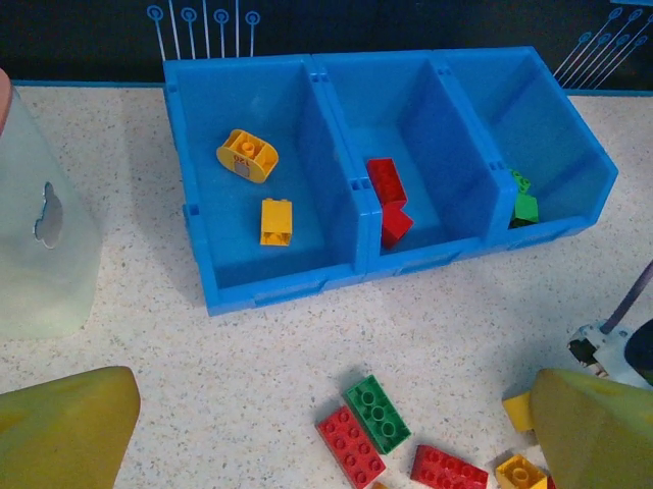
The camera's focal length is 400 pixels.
[request] Let me know the depth of pixel (397, 281). Round it.
[reply] 0.45 metres
[request] does pixel (328, 101) exceed 0.26 metres in distance from the camera
Write 1 for yes and 0 for no.
[reply] 1
[request] Distance of pixel (155, 82) from the lens? Round it.
[reply] 0.53 metres
